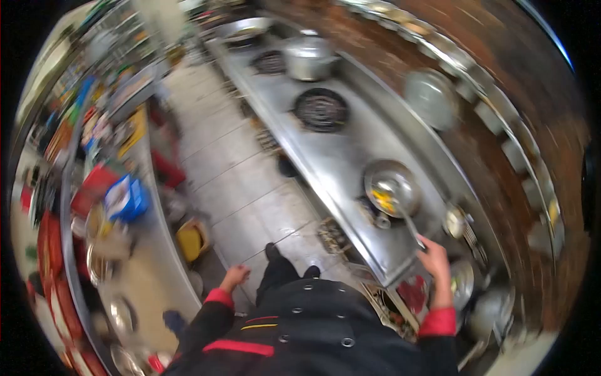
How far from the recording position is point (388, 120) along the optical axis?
102.3 cm

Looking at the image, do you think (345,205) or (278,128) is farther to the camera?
(278,128)

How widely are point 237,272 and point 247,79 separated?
1170 mm

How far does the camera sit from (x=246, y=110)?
140.0 centimetres

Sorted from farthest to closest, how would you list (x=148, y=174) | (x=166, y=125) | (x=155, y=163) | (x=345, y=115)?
1. (x=166, y=125)
2. (x=155, y=163)
3. (x=345, y=115)
4. (x=148, y=174)

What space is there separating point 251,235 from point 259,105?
1019 mm

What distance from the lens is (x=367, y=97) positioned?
3.399ft

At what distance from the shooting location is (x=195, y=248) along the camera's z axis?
1084 mm

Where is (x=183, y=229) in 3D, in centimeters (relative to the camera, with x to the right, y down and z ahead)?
(-81.2, 27.8, 110.5)

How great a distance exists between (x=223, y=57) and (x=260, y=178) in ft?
3.807

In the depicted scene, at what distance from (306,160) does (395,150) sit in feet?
1.889

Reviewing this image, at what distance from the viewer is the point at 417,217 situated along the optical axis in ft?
2.650

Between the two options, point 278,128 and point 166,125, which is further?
point 166,125

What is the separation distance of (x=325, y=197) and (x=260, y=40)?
55.98 inches

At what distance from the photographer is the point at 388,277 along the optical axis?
28.31 inches

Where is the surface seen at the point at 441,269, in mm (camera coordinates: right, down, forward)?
(377, 220, 393)

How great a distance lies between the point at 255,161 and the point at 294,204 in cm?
59.8

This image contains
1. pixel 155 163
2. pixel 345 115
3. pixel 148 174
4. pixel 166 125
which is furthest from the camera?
pixel 166 125

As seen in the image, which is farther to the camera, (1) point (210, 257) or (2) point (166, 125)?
(2) point (166, 125)

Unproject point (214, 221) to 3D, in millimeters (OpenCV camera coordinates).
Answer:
(-739, 272, 1470)

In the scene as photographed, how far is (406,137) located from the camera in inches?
38.43

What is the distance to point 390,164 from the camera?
807 millimetres

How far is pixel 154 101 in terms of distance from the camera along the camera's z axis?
4.117 feet
